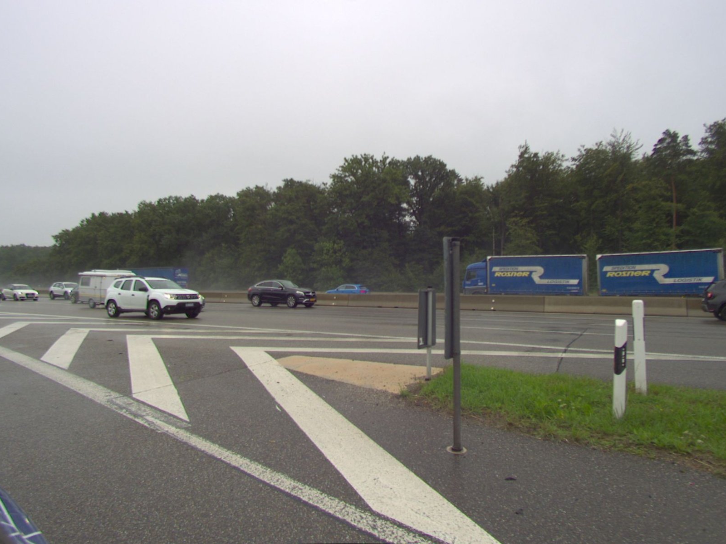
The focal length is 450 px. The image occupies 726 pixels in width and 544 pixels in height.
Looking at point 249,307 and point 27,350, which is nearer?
point 27,350

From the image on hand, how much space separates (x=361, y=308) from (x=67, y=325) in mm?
17208

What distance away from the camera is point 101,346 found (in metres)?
9.37

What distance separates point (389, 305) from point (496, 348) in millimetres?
19302

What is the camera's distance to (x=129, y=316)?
16.8 meters

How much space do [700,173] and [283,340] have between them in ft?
302

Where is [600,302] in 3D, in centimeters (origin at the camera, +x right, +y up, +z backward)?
(1160, -142, -2235)

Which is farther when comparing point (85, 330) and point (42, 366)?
point (85, 330)

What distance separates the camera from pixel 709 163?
259 ft

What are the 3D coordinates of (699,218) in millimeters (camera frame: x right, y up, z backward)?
(45831, 7118, -62651)

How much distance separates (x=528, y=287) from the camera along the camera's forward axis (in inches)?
1505

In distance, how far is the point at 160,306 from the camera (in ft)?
55.3

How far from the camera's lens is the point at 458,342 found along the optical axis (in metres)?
9.49

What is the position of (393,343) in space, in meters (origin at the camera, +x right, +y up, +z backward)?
(0.64, -1.46, -9.45)

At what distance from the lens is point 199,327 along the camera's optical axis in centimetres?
1329

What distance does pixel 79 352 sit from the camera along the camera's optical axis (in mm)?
8632

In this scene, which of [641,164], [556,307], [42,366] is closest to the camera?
[42,366]

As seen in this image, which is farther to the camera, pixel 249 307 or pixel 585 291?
pixel 585 291

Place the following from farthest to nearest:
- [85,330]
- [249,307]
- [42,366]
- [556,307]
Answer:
[249,307], [556,307], [85,330], [42,366]

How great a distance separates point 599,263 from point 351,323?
27598 mm

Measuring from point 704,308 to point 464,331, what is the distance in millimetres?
11587

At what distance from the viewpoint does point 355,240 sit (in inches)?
3135

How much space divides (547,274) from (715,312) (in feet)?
64.7
